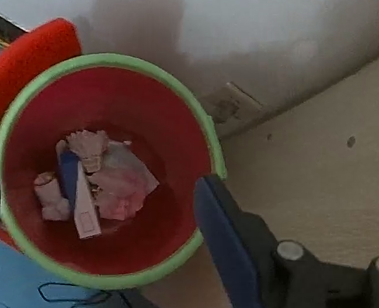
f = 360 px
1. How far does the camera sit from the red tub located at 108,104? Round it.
around 0.49 meters
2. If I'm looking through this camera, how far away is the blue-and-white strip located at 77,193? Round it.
around 0.51 meters
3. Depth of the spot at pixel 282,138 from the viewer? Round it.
around 0.53 meters
